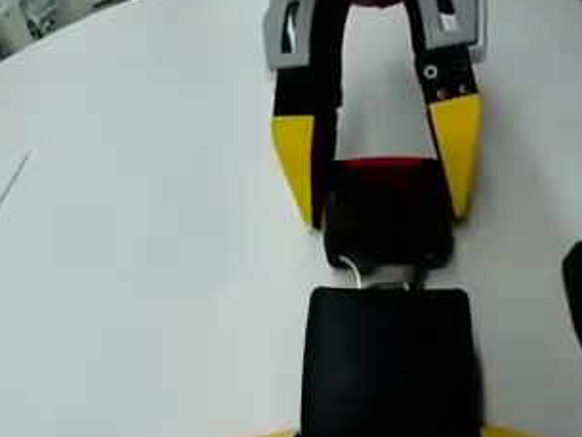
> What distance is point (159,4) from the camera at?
20.1 inches from the camera.
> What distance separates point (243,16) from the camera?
It's about 15.2 inches away.
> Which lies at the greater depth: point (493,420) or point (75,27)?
point (75,27)
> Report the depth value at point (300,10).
The camera is 6.5 inches from point (300,10).
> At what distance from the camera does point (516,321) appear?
Point (516,321) sits about 5.2 inches away.
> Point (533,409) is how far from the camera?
4.3 inches from the camera.
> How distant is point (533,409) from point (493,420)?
Approximately 0.6 inches.
